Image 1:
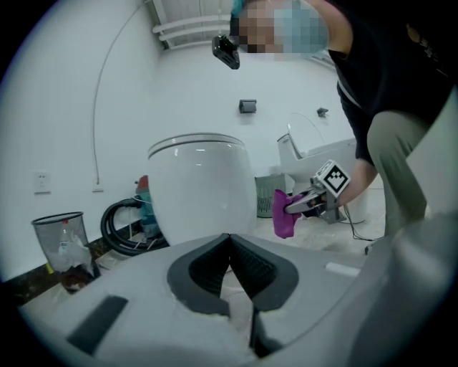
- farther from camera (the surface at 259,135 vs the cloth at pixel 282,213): The surface at 259,135
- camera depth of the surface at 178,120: 99.6 cm
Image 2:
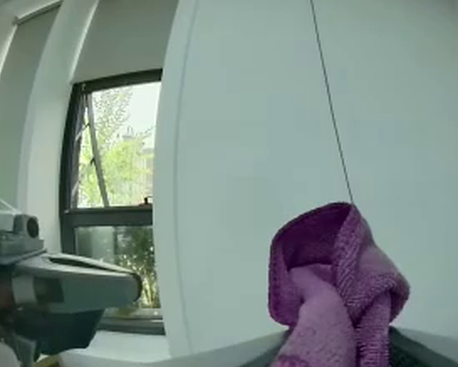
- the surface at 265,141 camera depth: 104.4 cm
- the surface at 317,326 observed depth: 7.4 cm
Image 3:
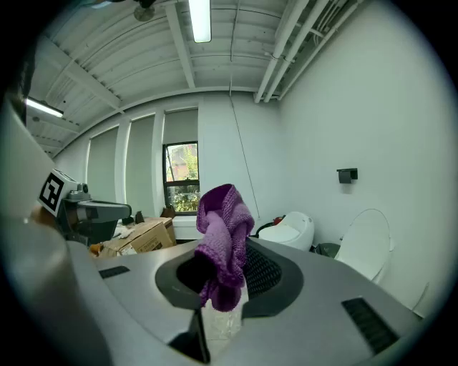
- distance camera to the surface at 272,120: 176.9 cm
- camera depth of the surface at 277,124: 177.6 cm
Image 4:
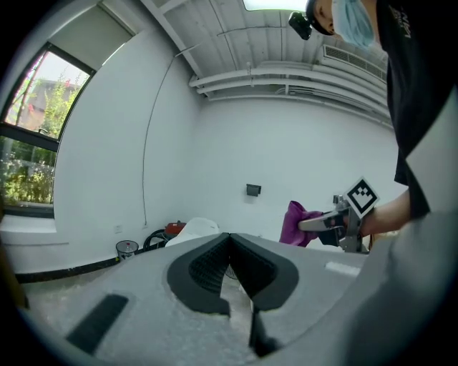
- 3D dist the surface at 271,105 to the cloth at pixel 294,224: 176.9 cm
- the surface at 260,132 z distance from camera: 138.2 cm
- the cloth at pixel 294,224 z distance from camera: 22.1 cm
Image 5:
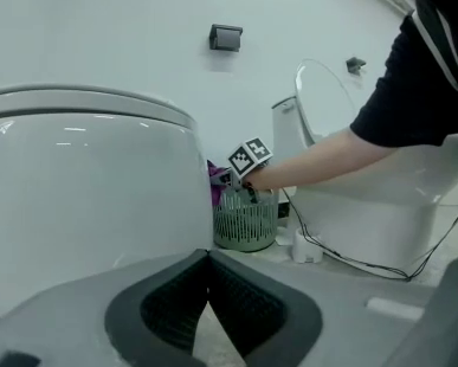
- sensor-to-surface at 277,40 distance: 93.4 cm
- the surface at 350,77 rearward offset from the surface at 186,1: 40.6 cm
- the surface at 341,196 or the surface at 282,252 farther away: The surface at 282,252
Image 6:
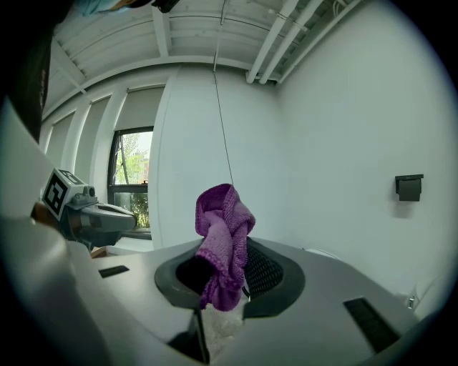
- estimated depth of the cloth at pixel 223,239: 7.9 cm
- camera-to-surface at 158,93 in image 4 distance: 92.3 cm
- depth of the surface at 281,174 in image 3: 178.2 cm
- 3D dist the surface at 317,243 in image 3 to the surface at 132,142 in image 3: 358.1 cm
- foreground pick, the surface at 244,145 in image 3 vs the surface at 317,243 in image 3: The surface at 317,243 in image 3
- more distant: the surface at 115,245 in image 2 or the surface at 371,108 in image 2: The surface at 115,245 in image 2
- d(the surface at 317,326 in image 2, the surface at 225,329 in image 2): 107.3 cm
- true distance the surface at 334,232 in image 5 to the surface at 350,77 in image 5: 128.6 cm
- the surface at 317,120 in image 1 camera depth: 107.0 cm
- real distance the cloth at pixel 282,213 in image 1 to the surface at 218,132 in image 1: 98.3 cm
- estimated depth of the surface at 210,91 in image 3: 168.7 cm
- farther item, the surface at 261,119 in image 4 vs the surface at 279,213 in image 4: The surface at 261,119 in image 4
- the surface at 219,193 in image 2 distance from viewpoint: 106.5 cm
